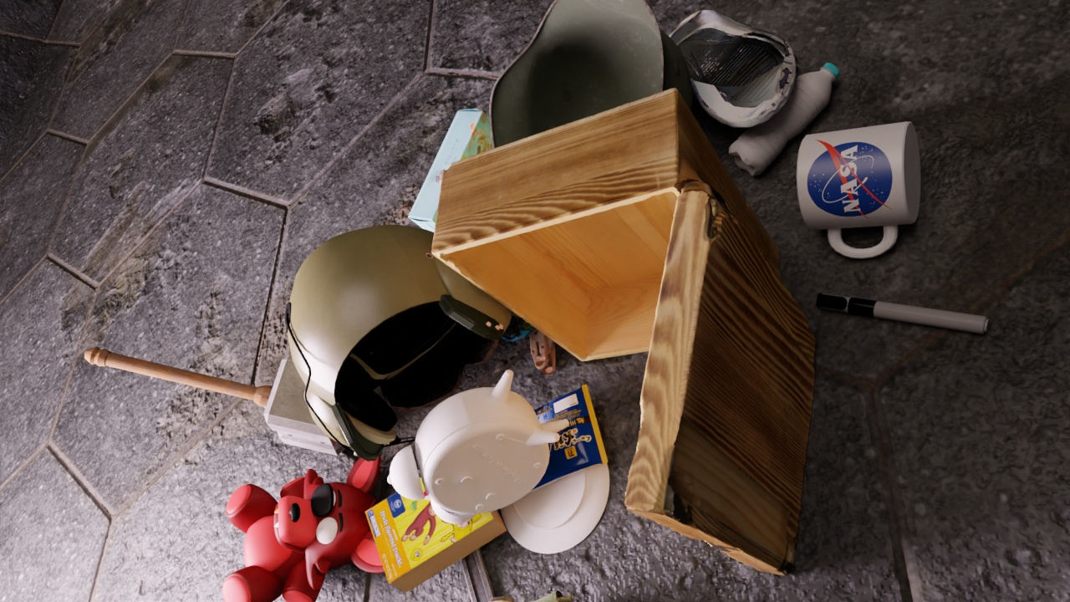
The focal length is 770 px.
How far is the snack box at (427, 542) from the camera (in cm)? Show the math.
Endpoints: (386, 579), (498, 512)
Actual size ≈ 14.0 cm
Apparent size = √((498 - 386)² + (579 - 512)²) = 131 px
Depth = focal length · actual size / apparent size = 770 · 14.0 / 131 = 82.3 cm
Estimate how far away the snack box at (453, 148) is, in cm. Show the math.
Endpoints: (483, 111), (424, 229)
Actual size ≈ 17.9 cm
Apparent size = √((483 - 424)² + (229 - 111)²) = 132 px
Depth = focal length · actual size / apparent size = 770 · 17.9 / 132 = 104.4 cm
